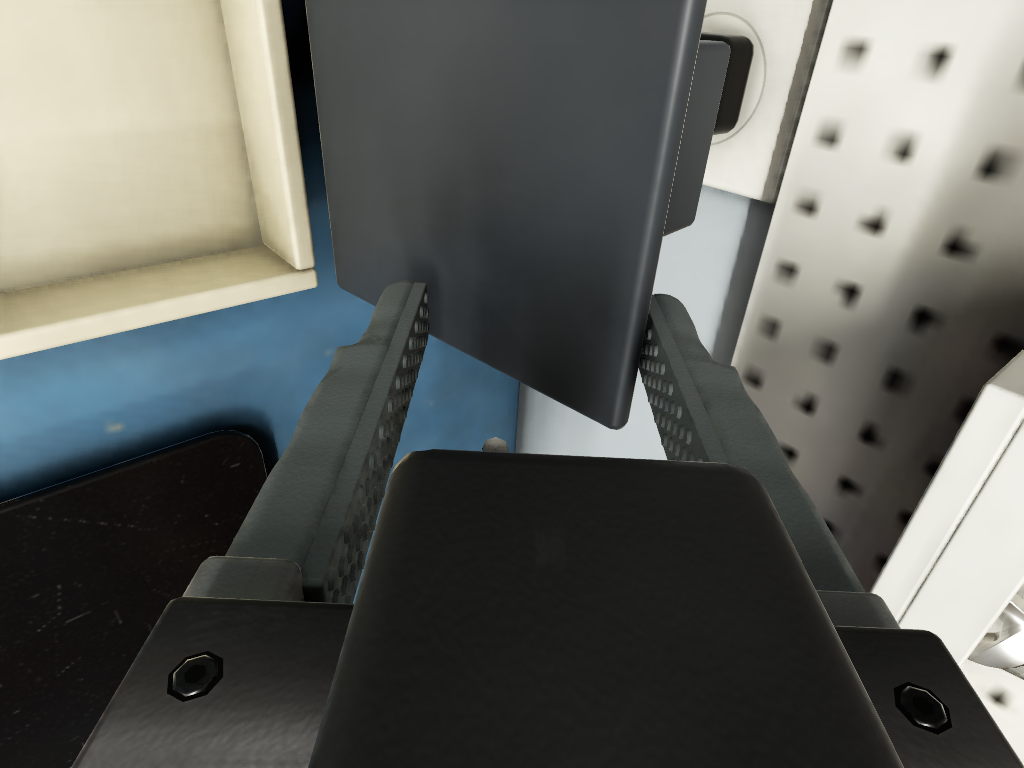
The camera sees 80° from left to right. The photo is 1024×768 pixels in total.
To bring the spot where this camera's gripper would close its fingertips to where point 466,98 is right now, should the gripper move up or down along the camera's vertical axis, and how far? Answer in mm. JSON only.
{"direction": "up", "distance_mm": 52}

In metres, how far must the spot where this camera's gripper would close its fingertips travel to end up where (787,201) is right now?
0.130

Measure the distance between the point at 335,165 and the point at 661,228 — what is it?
11.9 cm

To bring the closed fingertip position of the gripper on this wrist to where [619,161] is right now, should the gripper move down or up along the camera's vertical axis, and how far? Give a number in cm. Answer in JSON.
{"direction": "up", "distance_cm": 2.8}

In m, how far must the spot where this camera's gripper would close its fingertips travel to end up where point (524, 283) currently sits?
0.011

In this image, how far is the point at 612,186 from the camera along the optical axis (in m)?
0.132

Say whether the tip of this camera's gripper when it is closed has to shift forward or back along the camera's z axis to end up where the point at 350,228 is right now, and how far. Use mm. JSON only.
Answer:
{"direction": "forward", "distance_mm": 39}

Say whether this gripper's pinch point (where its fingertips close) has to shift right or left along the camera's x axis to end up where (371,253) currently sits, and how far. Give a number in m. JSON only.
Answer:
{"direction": "left", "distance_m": 0.053}

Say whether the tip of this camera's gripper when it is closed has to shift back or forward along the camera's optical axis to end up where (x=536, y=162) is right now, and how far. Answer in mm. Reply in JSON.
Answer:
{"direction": "back", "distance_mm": 24}

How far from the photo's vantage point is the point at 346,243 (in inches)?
8.33

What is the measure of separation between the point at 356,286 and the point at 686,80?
0.450 feet

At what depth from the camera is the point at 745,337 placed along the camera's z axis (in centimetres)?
26.5

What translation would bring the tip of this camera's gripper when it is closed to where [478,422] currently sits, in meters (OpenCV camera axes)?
(-0.029, 0.046, 0.263)

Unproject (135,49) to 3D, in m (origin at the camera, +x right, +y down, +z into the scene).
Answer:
(-0.118, -0.105, 0.190)

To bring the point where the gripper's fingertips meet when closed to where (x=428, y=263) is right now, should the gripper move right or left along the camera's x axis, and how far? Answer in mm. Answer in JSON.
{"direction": "left", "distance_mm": 31}

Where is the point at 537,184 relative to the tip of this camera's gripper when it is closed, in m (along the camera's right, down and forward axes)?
(0.001, -0.029, -0.022)

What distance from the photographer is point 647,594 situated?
39 millimetres

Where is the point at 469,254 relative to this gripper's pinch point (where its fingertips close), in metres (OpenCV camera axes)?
(-0.018, -0.018, 0.004)

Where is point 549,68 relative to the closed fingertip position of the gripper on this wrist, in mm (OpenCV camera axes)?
(3, -50, -36)

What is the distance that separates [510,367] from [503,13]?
0.088 m
